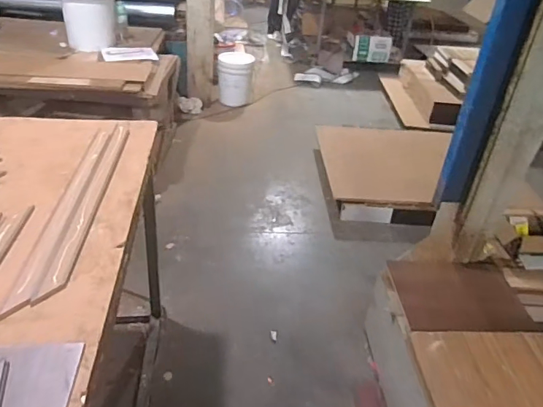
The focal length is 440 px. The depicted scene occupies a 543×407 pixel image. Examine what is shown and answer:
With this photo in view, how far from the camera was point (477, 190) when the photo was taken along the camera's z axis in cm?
153.3

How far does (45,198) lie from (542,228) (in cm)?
179.3

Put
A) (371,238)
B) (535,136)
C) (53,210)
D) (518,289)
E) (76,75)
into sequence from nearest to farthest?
1. (53,210)
2. (535,136)
3. (518,289)
4. (76,75)
5. (371,238)

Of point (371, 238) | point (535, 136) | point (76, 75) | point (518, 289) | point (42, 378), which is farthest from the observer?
point (371, 238)

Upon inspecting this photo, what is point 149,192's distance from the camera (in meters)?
1.458

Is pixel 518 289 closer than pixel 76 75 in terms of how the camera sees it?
Yes

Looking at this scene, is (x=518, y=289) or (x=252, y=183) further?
(x=252, y=183)

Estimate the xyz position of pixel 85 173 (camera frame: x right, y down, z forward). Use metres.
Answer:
(-0.459, -0.078, 1.076)

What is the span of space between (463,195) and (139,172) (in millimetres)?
1100

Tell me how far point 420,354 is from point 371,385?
0.378 m

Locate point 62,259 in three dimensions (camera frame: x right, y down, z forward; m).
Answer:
(-0.400, 0.103, 0.851)

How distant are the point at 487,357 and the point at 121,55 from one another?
2121 mm

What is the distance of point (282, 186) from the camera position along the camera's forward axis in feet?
8.488

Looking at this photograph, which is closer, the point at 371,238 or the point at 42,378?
the point at 42,378

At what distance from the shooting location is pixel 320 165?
2.674m

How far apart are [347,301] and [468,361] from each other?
2.339 ft

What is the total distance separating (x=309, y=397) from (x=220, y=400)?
30.5cm

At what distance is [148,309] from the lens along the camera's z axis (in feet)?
5.909

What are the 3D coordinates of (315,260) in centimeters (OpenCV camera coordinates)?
(21.3, 26.7, 218.5)

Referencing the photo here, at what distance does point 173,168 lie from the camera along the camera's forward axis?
8.410 feet

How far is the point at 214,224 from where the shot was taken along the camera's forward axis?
225.9cm

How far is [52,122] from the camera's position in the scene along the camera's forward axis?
3.996 ft

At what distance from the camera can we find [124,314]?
1749mm
